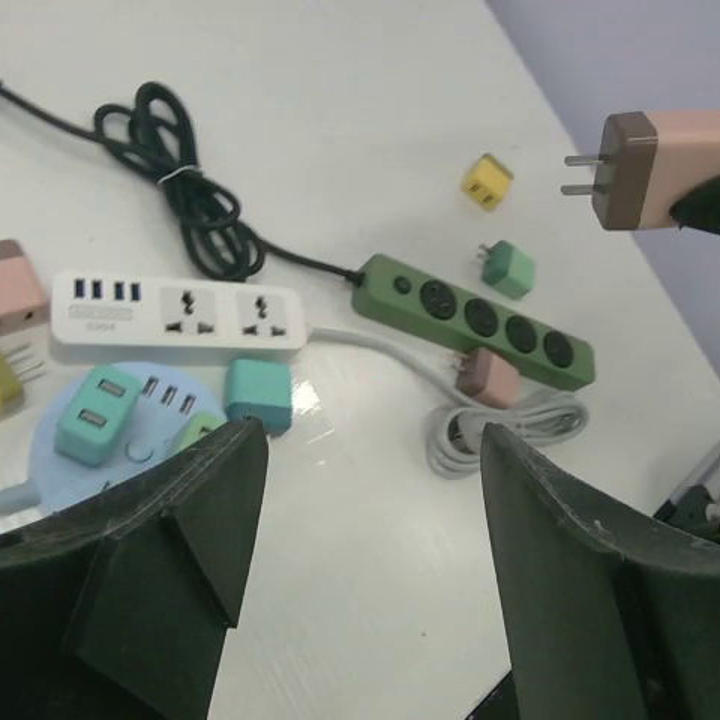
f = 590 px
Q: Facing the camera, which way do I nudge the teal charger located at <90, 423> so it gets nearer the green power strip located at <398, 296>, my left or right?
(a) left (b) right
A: (a)
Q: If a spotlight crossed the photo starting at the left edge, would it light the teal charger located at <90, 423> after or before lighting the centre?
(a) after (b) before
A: (b)
